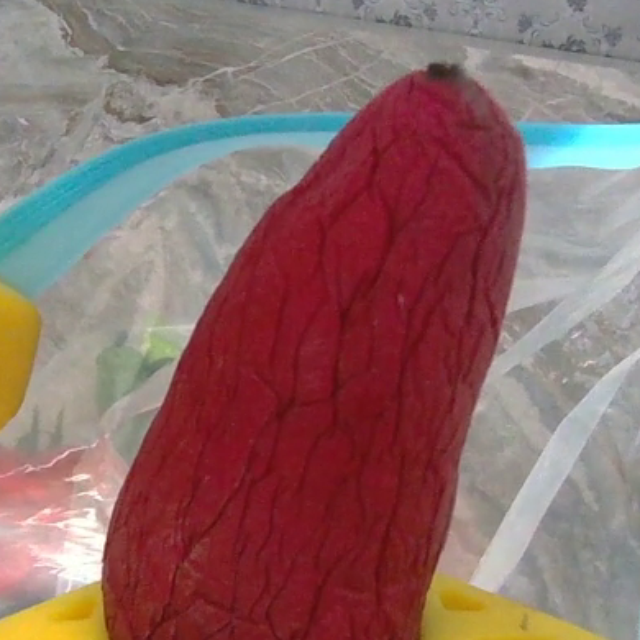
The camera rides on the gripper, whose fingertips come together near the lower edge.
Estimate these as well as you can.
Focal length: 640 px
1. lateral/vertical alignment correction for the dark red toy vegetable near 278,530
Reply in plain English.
It needs 1 mm to the right and 30 mm up.
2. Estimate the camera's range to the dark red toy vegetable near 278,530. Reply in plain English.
Around 64 mm.
